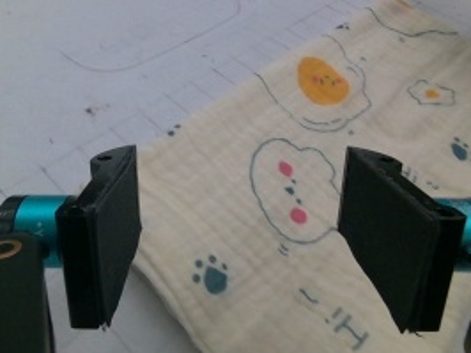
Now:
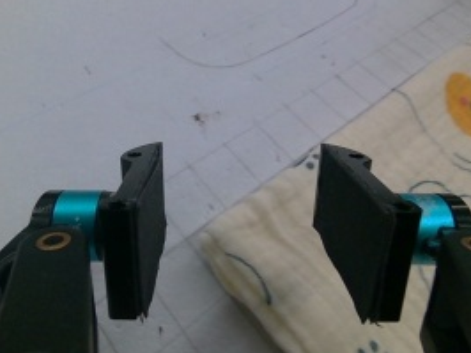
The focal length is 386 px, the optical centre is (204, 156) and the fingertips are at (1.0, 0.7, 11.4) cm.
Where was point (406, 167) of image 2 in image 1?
[257, 130]
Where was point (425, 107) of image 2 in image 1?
[278, 84]
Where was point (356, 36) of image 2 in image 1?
[235, 38]
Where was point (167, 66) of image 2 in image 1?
[66, 73]
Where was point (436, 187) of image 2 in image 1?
[282, 143]
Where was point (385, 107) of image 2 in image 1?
[242, 86]
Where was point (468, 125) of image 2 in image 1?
[317, 95]
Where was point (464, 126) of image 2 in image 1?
[313, 97]
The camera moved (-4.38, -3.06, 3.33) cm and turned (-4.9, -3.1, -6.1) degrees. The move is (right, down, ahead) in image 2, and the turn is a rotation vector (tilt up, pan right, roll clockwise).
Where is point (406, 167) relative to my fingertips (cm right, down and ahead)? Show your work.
Match in image 1: (257, 130)
Lens distortion: small
With the camera's turn undone = (257, 130) rotated by (4.9, 3.1, 6.1) degrees = (283, 103)
Parallax in x = 283 - 406 = -123 px
Pixels from centre = 283 - 204 = 79 px
Depth = (focal length * move right - pixels from centre * move ahead) / parallax = (386 * (-4.38) - 79 * 3.33) / (-123) = (-1690.68 - 263.07) / (-123) = -1953.75 / (-123) = 15.9 cm
Right of the camera = (x - centre x) * depth / focal length = (406 - 204) * 15.9 / 386 = 8.3 cm
Down from the camera = (y - centre y) * depth / focal length = (167 - 156) * 15.9 / 386 = 0.5 cm
Offset = (right, down, depth) - fingertips = (8.3, 0.5, 15.9) - (1.0, 0.7, 11.4) = (7.3, -0.2, 4.5) cm
Would the fingertips close on that exact spot? no
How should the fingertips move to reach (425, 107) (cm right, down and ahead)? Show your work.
Match in image 1: (278, 84)
Lens distortion: small
With the camera's turn undone = (278, 84) rotated by (4.9, 3.1, 6.1) degrees = (311, 58)
Parallax in x = 311 - 425 = -114 px
Pixels from centre = 311 - 204 = 107 px
Depth = (focal length * move right - pixels from centre * move ahead) / parallax = (386 * (-4.38) - 107 * 3.33) / (-114) = (-1690.68 - 356.31) / (-114) = -2046.99 / (-114) = 18.0 cm
Right of the camera = (x - centre x) * depth / focal length = (425 - 204) * 18.0 / 386 = 10.3 cm
Down from the camera = (y - centre y) * depth / focal length = (107 - 156) * 18.0 / 386 = -2.3 cm
Offset = (right, down, depth) - fingertips = (10.3, -2.3, 18.0) - (1.0, 0.7, 11.4) = (9.3, -3.0, 6.6) cm
Would the fingertips close on that exact spot? no
